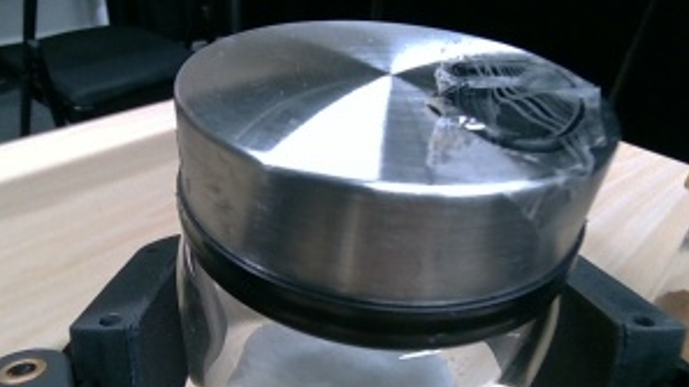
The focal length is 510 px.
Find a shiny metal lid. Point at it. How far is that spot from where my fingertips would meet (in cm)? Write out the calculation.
Where the fingertips would meet: pixel (347, 263), depth: about 11.4 cm
Shiny metal lid: pixel (397, 147), depth: about 5.4 cm
Forward = object depth - fingertip depth = 5.4 - 11.4 = -6.0 cm
Right of the fingertips: about 0.1 cm
Down from the fingertips: about -1.6 cm
Total distance = sqrt(forward^2 + right^2 + down^2) = sqrt((-6.0)^2 + 0.1^2 + (-1.6)^2) = 6.2 cm
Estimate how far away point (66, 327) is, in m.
0.265
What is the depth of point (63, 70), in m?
1.040
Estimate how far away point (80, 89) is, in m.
0.990
